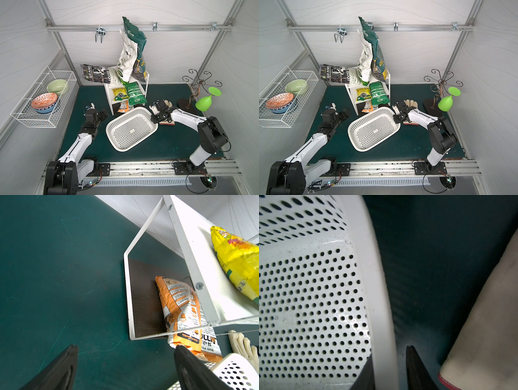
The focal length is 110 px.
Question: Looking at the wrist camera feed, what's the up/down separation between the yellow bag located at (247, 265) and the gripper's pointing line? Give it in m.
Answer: Up by 0.050 m

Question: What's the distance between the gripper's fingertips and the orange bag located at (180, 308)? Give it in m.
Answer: Approx. 0.195 m

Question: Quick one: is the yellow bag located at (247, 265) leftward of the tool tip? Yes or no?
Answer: No

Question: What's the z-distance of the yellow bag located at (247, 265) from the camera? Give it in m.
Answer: Approx. 0.128 m

